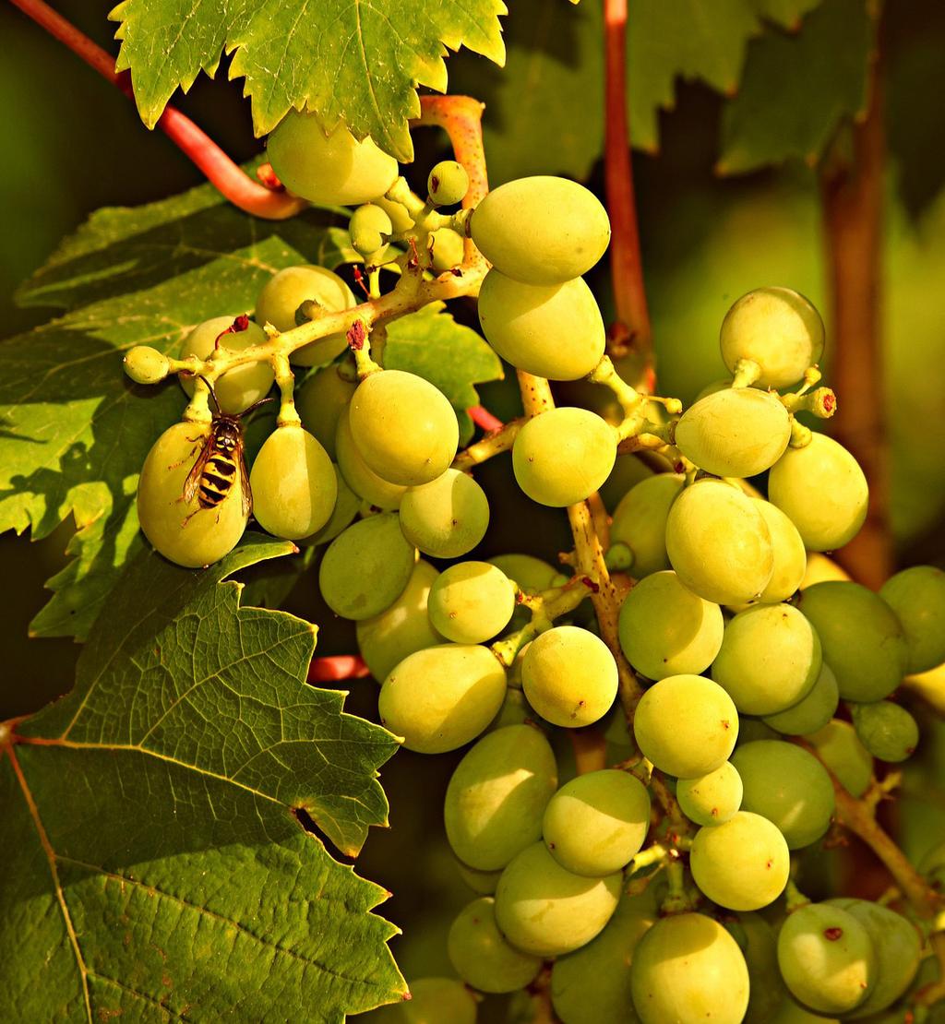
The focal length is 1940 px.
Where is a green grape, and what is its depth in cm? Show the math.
Position in the image: (179, 514)
Endpoints: (164, 431), (206, 565)
Size in the image = sqrt((206 - 164)^2 + (565 - 431)^2) = 140 px
Actual size: about 1.9 cm
Depth = focal length * actual size / size in the image = 1940 * 1.9 / 140 = 26.3 cm
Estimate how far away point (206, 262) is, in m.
0.338
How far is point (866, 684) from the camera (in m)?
0.290
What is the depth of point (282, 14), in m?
0.279
